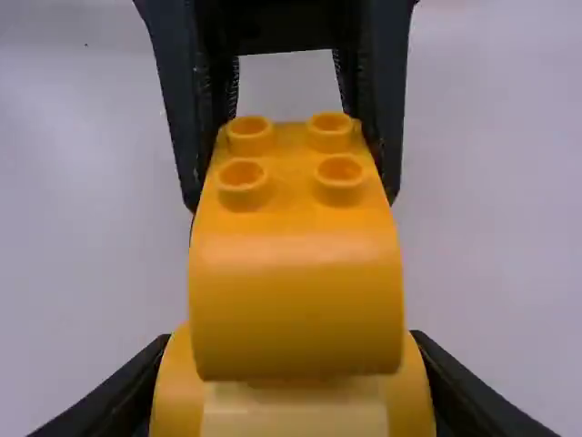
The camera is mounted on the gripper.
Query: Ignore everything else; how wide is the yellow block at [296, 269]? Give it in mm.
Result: 32 millimetres
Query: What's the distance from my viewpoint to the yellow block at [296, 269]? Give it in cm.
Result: 5.4 centimetres
